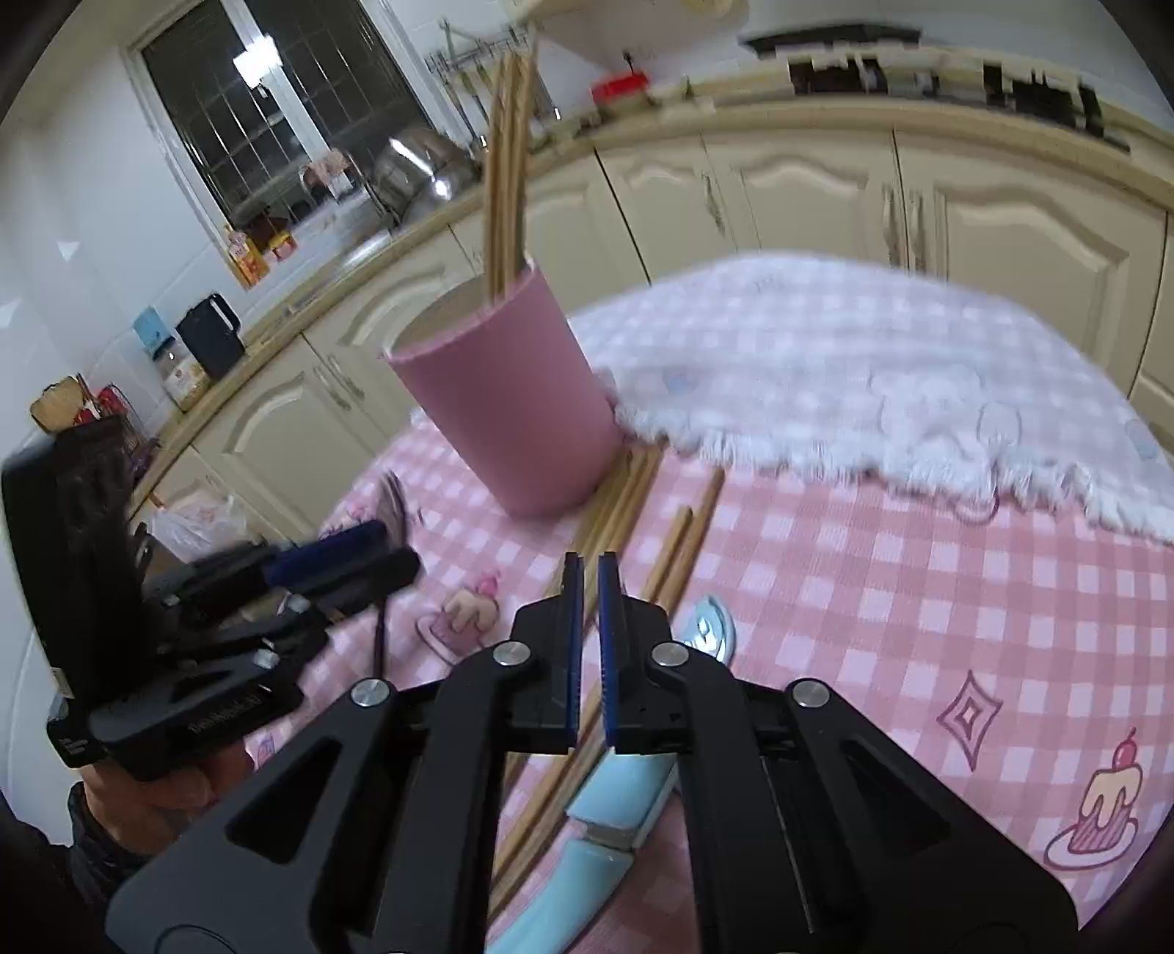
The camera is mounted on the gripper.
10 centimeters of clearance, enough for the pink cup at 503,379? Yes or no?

yes

